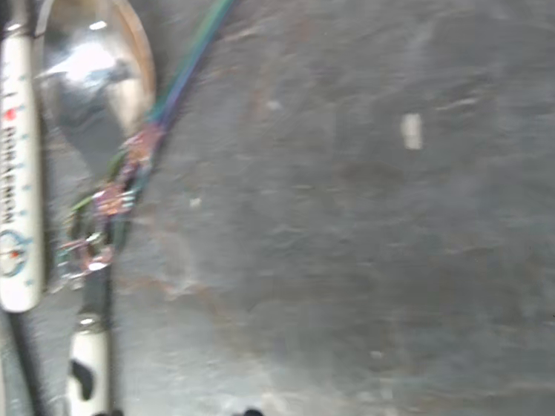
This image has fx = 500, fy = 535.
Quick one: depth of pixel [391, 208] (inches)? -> 6 inches.
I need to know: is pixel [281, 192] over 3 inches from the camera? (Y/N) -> Y.
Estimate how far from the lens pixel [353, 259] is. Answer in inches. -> 6 inches.
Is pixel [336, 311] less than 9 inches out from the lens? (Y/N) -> Y.
